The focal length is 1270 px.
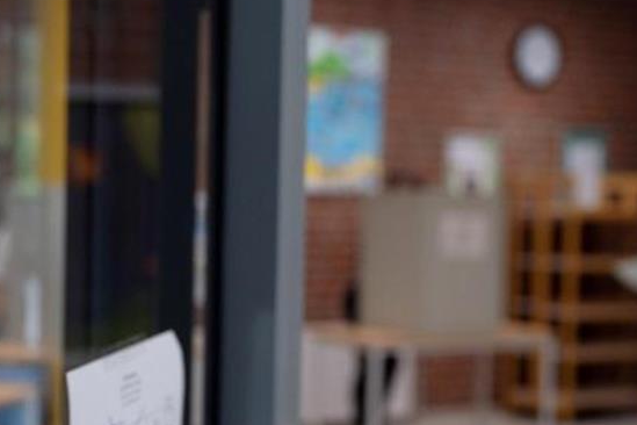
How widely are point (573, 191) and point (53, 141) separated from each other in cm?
411

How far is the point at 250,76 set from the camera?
139cm

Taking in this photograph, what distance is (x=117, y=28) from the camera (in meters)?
2.22

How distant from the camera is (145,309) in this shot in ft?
4.47

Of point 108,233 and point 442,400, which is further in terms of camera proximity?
point 442,400

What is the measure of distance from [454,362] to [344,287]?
111 centimetres

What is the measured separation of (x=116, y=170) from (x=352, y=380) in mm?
6030

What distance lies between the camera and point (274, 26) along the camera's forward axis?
1.39 m

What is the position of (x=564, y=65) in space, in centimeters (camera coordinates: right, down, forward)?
(175, -105, 929)

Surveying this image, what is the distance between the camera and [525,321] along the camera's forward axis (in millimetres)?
8843

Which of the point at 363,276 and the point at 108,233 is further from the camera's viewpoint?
the point at 363,276

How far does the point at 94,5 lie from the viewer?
1.99m

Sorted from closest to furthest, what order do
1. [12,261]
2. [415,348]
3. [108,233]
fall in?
[108,233], [12,261], [415,348]

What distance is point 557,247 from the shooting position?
8852 millimetres

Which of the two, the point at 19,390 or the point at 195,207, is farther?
the point at 19,390

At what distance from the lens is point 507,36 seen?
9027 mm

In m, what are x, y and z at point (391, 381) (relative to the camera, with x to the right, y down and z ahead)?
(0.45, 1.04, 7.82)

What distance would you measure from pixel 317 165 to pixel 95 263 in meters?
6.47

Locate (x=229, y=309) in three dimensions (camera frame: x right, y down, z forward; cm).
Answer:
(-10, 11, 140)

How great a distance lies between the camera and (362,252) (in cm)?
679

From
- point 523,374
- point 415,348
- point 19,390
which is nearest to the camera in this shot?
point 19,390

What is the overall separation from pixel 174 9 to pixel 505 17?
7777mm

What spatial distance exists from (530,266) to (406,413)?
154 cm
